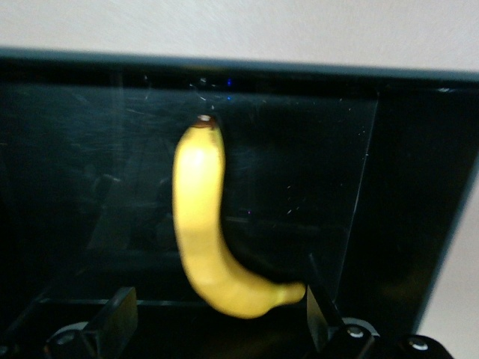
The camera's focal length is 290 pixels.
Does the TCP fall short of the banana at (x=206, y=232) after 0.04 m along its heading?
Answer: yes
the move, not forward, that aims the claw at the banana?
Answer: Correction is 0.017 m to the left and 0.019 m up.
